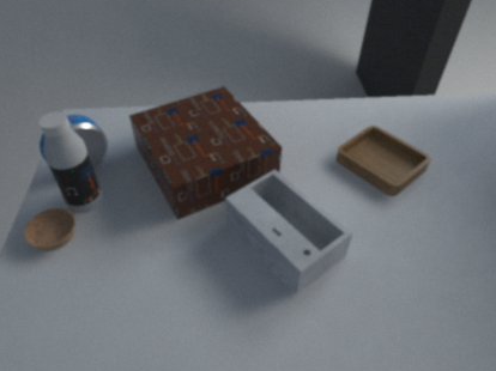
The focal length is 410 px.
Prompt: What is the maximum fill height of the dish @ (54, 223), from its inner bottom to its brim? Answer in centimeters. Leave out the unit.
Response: 1.4

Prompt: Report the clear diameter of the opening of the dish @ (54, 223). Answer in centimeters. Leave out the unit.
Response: 5.7

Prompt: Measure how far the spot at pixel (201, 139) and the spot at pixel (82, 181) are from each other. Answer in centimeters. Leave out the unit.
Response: 16.0

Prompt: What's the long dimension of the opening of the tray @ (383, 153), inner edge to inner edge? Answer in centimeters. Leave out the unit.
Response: 9.1

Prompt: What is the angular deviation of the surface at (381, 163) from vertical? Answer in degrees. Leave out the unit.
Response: 90

